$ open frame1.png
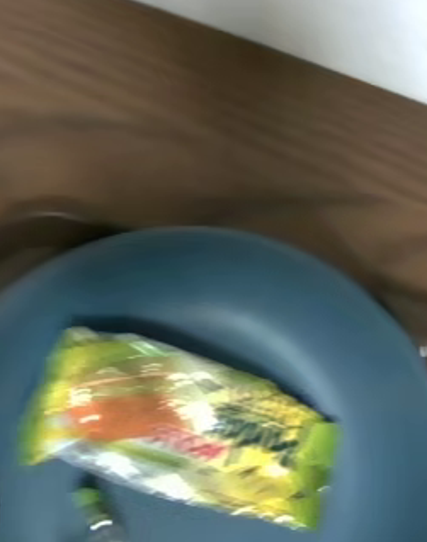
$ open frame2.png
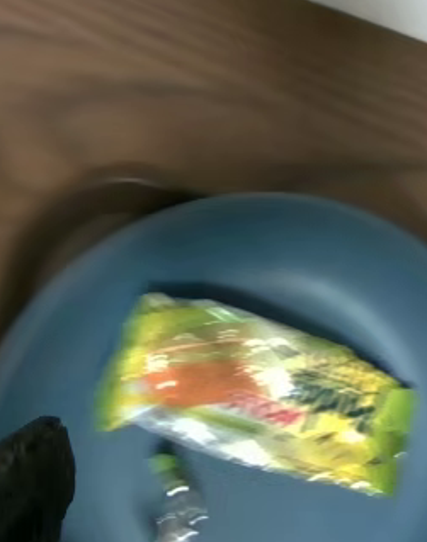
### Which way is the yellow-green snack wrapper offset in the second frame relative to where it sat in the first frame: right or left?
Right

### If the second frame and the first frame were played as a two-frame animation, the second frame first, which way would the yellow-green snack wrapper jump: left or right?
Left

